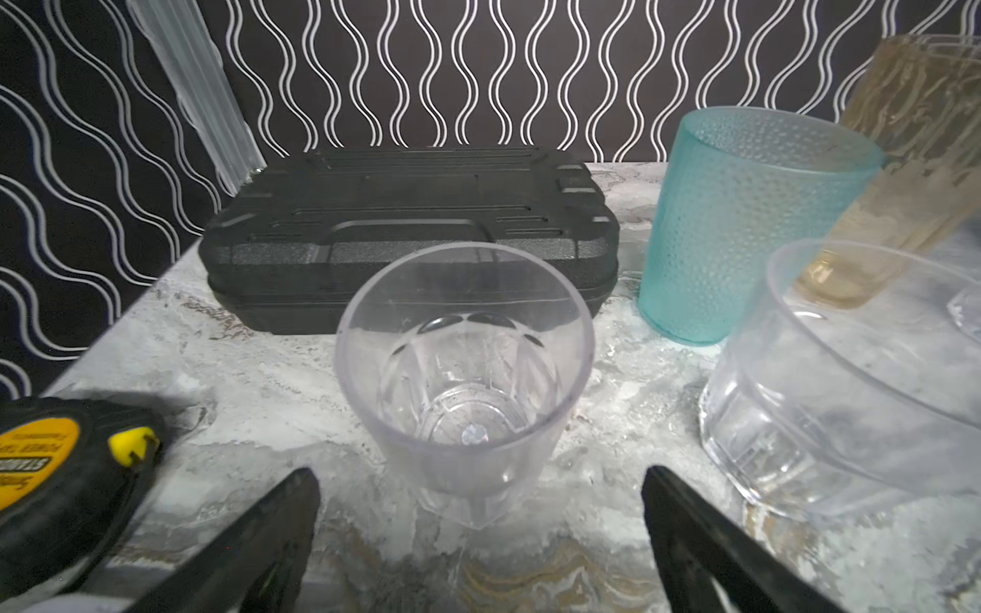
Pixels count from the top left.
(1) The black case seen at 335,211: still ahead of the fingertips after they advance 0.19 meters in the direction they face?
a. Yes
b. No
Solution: b
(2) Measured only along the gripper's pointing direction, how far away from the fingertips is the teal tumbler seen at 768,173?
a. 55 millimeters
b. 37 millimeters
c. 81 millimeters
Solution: c
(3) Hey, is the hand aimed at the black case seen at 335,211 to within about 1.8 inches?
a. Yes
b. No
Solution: b
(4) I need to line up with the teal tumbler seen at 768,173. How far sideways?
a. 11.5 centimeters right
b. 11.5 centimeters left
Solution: a
